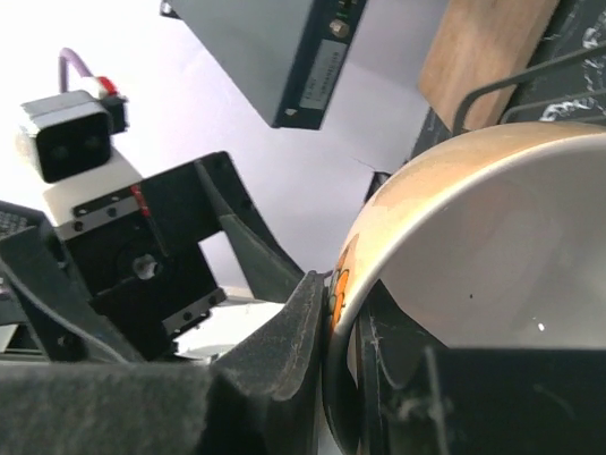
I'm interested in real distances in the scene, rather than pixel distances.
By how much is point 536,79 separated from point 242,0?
28.0cm

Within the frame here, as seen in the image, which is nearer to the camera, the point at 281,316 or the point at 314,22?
the point at 281,316

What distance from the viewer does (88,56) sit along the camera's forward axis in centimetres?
65.7

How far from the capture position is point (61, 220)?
0.287 metres

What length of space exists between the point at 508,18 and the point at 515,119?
110mm

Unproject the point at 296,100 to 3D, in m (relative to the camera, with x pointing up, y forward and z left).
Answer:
(0.088, 0.341, 0.004)

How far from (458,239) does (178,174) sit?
7.94 inches

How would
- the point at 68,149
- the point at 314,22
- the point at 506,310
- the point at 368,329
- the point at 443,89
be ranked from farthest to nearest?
1. the point at 443,89
2. the point at 314,22
3. the point at 68,149
4. the point at 506,310
5. the point at 368,329

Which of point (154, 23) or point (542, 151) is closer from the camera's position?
point (542, 151)

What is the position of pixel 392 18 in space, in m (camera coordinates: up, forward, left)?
(0.284, 0.652, -0.122)

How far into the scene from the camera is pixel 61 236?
284 mm

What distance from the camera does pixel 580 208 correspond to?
0.150 meters

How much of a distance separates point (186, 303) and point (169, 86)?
1.494 feet

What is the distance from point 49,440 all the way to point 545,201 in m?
0.158

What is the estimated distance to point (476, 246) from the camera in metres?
0.170

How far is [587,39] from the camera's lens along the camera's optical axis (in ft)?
1.274

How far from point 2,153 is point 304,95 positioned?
1.858 feet

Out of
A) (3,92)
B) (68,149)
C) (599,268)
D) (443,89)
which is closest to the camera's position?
(599,268)

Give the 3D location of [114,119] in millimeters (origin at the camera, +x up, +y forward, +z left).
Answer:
(64, 300, 110)

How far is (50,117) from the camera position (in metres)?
0.268

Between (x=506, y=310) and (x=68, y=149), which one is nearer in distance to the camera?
(x=506, y=310)

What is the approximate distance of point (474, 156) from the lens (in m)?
0.108

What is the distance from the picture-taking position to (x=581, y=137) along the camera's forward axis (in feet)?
0.318
